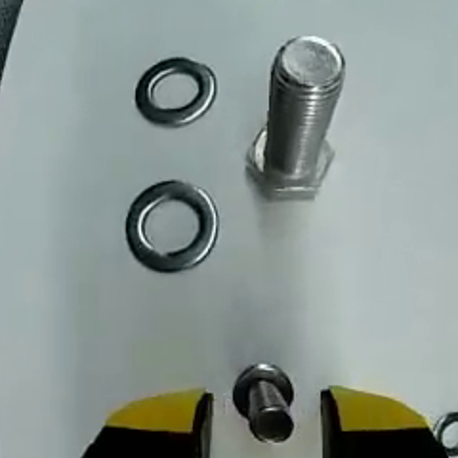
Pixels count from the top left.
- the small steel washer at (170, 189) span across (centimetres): 3.5
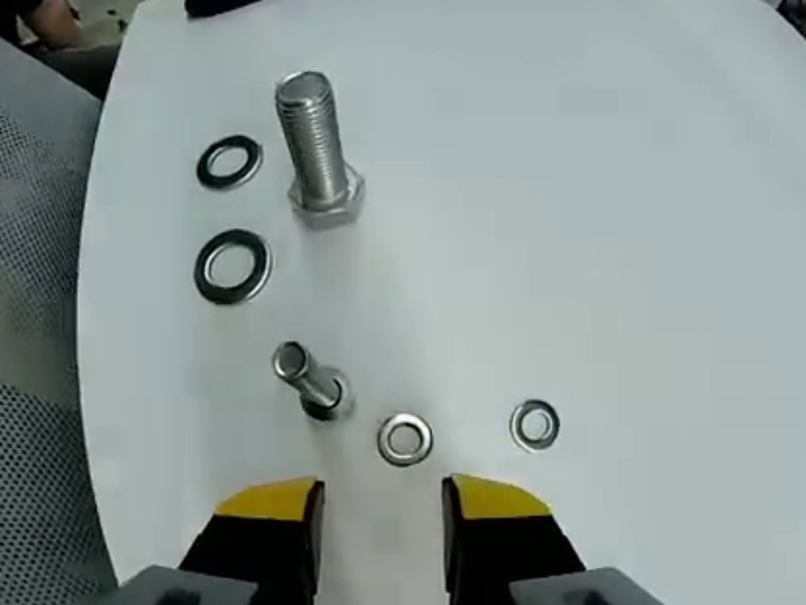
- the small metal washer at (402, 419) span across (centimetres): 1.9
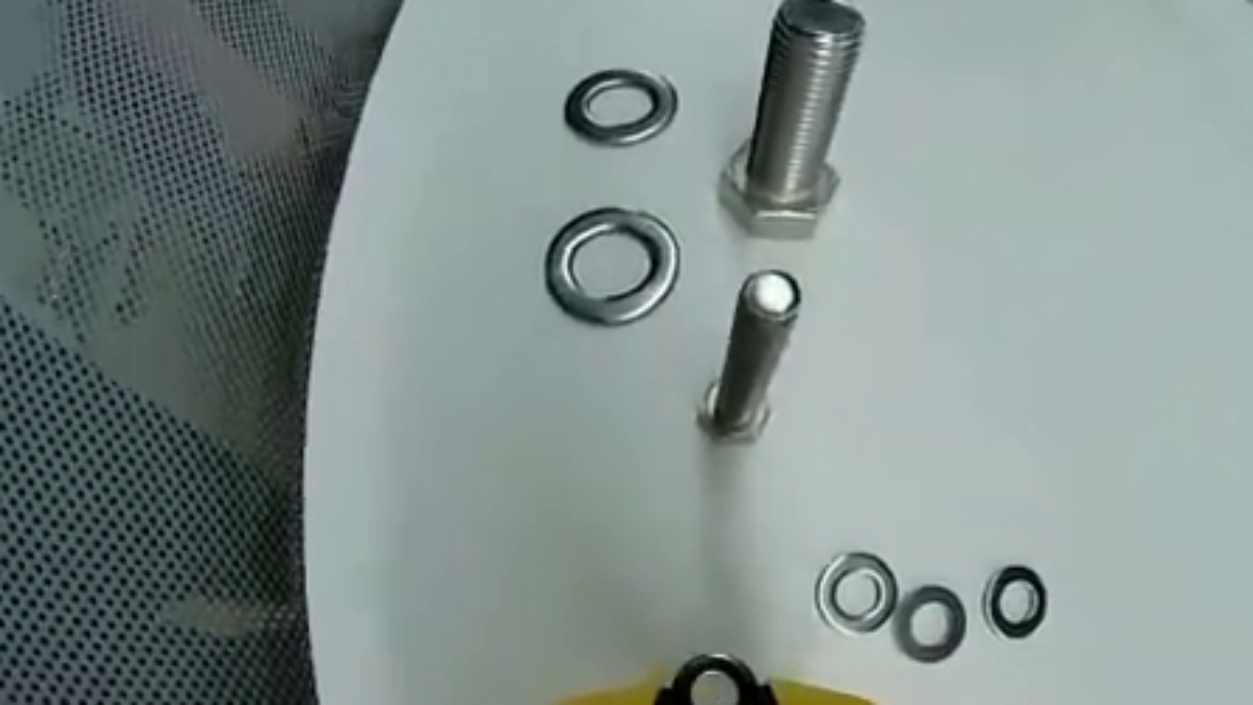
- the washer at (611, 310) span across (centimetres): 3.5
